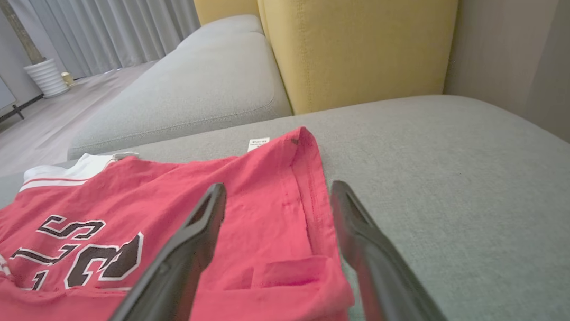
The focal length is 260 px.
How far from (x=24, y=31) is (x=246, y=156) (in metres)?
3.83

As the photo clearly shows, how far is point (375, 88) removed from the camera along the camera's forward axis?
525mm

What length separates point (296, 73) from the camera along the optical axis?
1.810 feet

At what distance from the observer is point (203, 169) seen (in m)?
0.29

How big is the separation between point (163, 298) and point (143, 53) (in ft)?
13.63

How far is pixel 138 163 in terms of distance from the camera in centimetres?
29.5

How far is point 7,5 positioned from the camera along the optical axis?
7.968ft

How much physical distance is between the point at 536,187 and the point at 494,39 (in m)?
0.33

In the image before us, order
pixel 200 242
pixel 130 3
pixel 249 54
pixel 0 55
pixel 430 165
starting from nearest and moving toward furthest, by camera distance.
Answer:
pixel 200 242
pixel 430 165
pixel 249 54
pixel 0 55
pixel 130 3

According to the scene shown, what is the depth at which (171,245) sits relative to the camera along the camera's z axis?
75 millimetres

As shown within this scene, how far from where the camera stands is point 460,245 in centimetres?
19.0

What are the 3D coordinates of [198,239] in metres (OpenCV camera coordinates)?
(-0.027, 0.025, 0.079)

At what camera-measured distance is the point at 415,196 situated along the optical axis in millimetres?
233

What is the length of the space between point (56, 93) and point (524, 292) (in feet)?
12.98

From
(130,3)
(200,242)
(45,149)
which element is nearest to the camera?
(200,242)

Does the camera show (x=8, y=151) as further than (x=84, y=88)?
No

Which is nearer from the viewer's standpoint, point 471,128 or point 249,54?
point 471,128

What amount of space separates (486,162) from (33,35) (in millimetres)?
4493

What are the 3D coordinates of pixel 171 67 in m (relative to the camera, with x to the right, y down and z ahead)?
(-0.405, -0.328, 0.914)

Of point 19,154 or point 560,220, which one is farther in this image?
point 19,154

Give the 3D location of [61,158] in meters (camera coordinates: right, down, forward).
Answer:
(-1.245, -0.010, 1.374)

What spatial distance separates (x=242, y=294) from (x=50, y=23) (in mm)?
4590

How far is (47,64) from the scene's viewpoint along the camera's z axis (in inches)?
107.59
